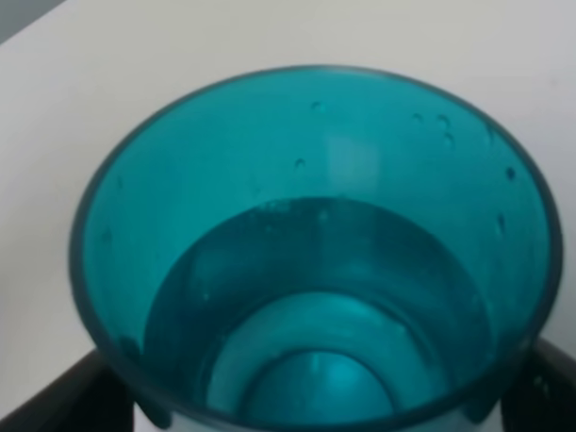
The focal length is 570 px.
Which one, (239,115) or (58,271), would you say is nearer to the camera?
(239,115)

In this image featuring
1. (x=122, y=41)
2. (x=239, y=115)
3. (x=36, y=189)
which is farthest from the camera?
(x=122, y=41)

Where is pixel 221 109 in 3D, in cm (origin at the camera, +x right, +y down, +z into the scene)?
(-1.3, -2.1, 11.3)

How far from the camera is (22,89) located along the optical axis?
0.860 ft

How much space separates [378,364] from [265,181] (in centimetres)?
5.8

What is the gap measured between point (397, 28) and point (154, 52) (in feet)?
0.394

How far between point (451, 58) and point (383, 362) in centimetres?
17.0

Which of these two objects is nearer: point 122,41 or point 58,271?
point 58,271

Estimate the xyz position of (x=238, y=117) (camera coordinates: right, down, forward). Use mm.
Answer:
(-10, -20, 116)

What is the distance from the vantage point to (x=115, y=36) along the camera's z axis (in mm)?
290

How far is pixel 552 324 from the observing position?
0.570 feet

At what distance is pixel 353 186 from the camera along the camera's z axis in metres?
0.129

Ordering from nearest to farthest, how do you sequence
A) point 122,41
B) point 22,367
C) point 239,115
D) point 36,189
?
point 239,115 → point 22,367 → point 36,189 → point 122,41

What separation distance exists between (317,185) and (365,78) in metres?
0.030

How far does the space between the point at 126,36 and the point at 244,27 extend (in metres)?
0.059

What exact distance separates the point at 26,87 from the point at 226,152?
0.183m

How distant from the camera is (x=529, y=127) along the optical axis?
232 millimetres

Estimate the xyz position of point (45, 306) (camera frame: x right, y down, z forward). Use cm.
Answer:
(-7.6, 2.8, 18.1)

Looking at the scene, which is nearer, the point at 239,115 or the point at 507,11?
the point at 239,115

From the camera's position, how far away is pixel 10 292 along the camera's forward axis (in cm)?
18.4

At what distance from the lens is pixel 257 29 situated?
289 millimetres

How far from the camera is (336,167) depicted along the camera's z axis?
0.416 feet

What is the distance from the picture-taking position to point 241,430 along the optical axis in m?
0.065
